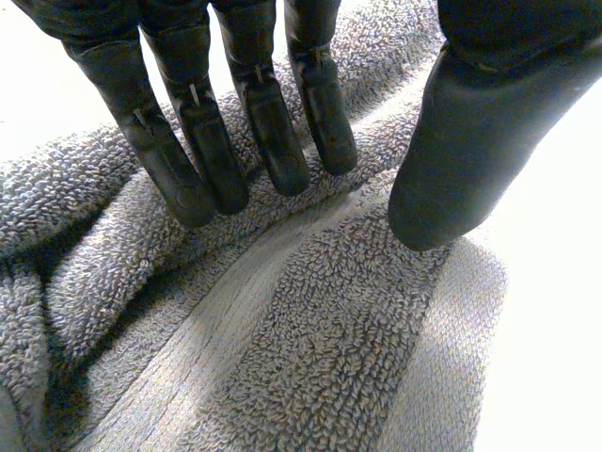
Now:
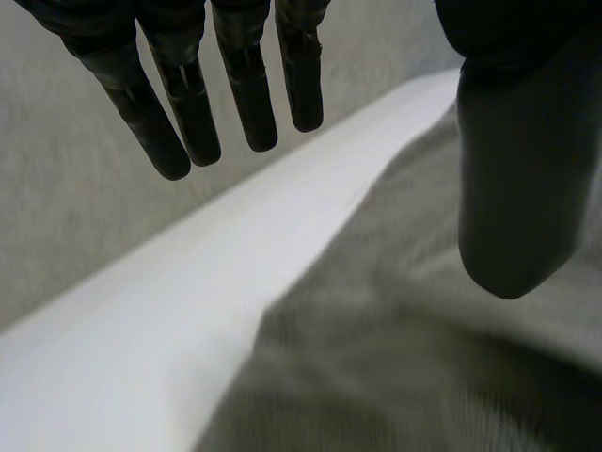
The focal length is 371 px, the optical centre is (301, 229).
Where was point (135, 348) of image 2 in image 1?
out of view
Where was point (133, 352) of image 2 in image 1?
out of view
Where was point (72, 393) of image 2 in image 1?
out of view
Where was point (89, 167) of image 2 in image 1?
out of view
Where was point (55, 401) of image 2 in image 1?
out of view
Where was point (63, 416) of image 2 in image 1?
out of view
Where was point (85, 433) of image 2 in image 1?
out of view
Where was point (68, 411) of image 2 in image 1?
out of view
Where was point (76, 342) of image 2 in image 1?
out of view
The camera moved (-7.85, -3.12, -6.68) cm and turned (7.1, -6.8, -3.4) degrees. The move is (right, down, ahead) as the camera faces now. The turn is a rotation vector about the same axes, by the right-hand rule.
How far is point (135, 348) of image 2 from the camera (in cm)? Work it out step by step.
In image 1: out of view, so can't triangulate
Estimated depth ~ 38.7 cm
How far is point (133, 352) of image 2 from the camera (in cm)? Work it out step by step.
In image 1: out of view, so can't triangulate
Estimated depth ~ 38.3 cm
